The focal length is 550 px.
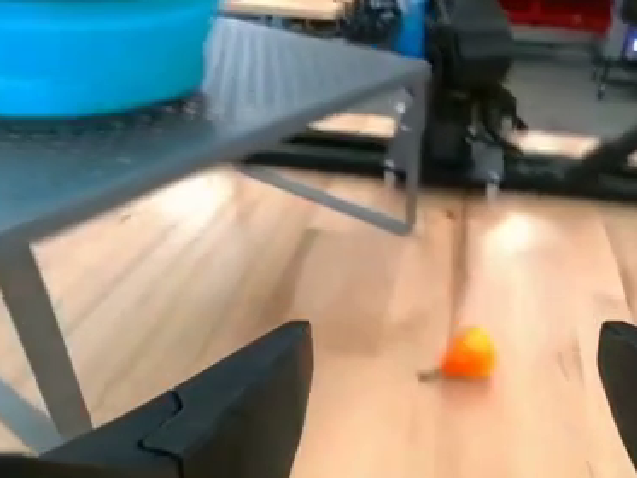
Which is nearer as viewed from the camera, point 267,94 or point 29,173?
point 29,173

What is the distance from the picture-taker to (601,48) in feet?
11.55

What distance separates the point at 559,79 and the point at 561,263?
358.3 cm

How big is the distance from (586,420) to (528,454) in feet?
0.16

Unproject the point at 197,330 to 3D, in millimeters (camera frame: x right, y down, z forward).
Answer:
(-83, 64, 404)

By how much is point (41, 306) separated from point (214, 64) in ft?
0.74

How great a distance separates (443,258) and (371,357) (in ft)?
0.44

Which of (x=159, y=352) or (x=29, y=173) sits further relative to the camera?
(x=159, y=352)

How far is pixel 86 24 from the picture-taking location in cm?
25.5

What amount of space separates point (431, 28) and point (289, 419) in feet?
1.61

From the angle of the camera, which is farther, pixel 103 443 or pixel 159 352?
pixel 159 352

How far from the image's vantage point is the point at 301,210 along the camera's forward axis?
54.6 centimetres

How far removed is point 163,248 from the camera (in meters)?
0.50

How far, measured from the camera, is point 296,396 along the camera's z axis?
0.10m

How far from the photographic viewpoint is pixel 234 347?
1.273 ft

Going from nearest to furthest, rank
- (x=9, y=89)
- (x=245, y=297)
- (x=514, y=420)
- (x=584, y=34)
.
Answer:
(x=9, y=89) → (x=514, y=420) → (x=245, y=297) → (x=584, y=34)

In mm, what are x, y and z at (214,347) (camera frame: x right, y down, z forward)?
(-69, 74, 389)

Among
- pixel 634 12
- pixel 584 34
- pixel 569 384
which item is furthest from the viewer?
pixel 584 34

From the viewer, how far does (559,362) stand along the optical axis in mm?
356

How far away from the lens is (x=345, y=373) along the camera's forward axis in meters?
0.36

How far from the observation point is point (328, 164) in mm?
614

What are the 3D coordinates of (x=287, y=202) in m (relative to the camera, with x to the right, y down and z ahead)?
(-0.028, -0.036, 0.560)

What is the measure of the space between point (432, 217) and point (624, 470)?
29.3cm
